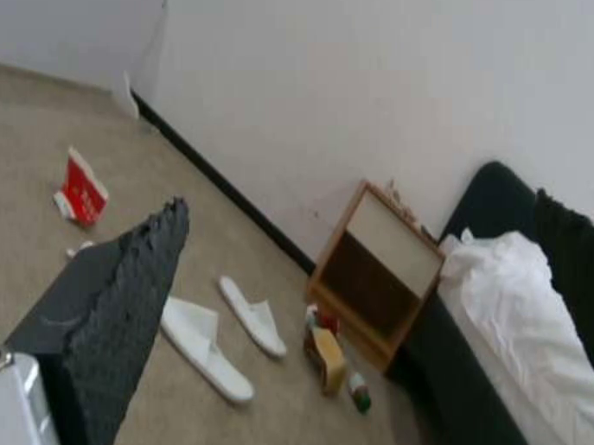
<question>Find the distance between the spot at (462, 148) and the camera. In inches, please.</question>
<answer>72.5in</answer>
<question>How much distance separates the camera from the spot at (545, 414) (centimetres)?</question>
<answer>77.3cm</answer>
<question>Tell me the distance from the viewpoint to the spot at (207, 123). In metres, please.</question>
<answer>1.980m</answer>
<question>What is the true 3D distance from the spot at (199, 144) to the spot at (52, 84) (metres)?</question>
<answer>0.617m</answer>
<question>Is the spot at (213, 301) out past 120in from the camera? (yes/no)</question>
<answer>No</answer>
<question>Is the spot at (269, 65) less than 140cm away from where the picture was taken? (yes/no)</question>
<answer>No</answer>
